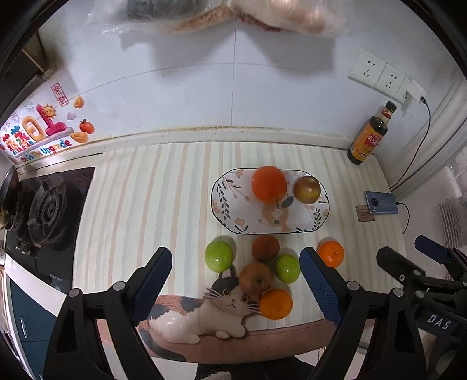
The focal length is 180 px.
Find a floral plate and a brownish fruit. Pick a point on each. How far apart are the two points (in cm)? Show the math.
Floral plate: pixel (235, 207), depth ≈ 39.3 cm
Brownish fruit: pixel (307, 188), depth ≈ 36.1 cm
Gap across the image ≈ 15.9 cm
Depth gap = 39.3 - 36.1 = 3.2 cm
Distance = √(gap across the image² + depth gap²) = √(15.9² + 3.2²) = 16.2 cm
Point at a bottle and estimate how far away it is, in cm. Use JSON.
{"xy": [373, 131], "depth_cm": 35.4}
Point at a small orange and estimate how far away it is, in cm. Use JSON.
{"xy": [276, 304], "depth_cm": 27.1}
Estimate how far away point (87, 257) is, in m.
0.321
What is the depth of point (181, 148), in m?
0.468
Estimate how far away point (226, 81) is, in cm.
32.4
